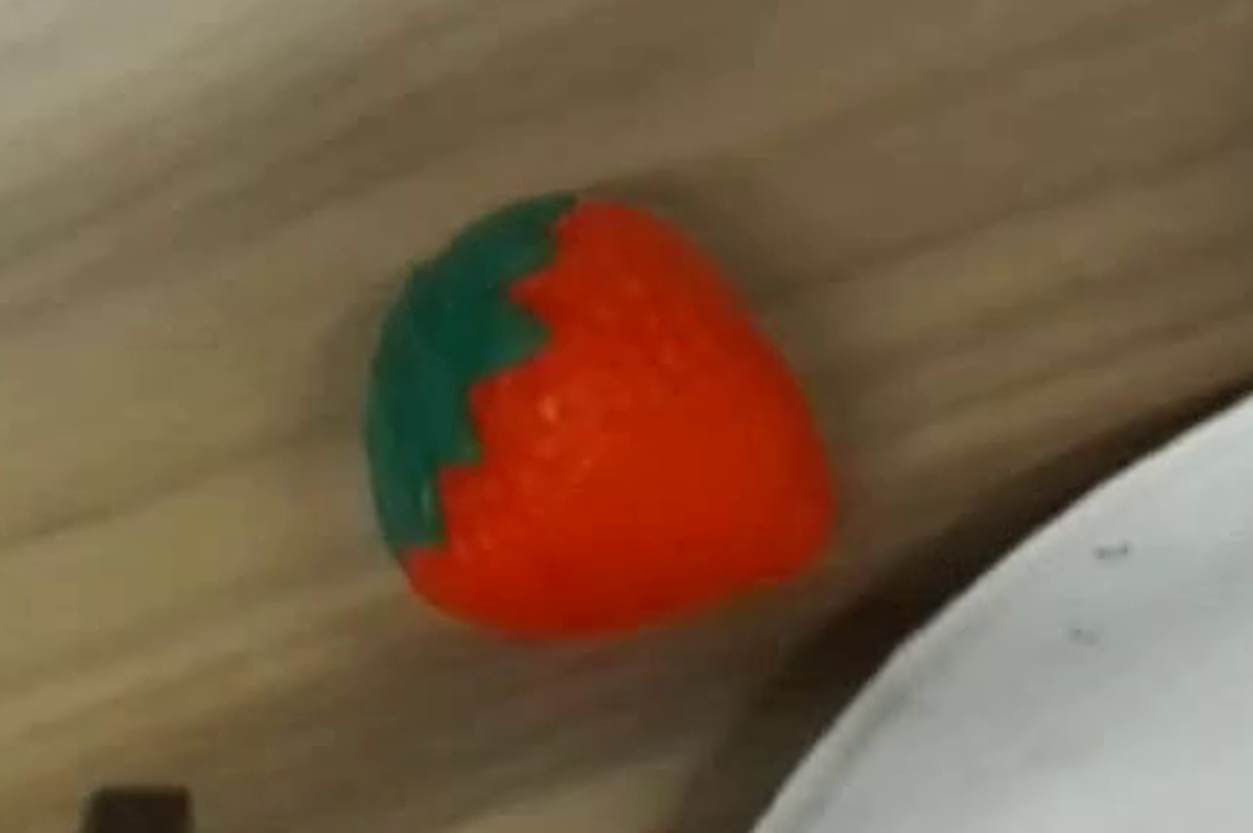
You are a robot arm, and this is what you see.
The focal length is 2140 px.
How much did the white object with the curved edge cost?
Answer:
I can't tell what it cost from the photo.
Give your best guess for how wide the toy strawberry seen at (622,432) is.
Answer:
Best guess: 4.3 cm.
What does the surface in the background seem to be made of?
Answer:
It seems to be made of wood, or something with a wood-grain pattern.
Camera-to-item seen at (1062,732) range?
Answer:
Estimated at 24.5 cm.
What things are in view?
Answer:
There is a red and green toy strawberry on a brown wood-grain surface, part of a white object with a curved edge, and a small dark shape at the bottom edge.
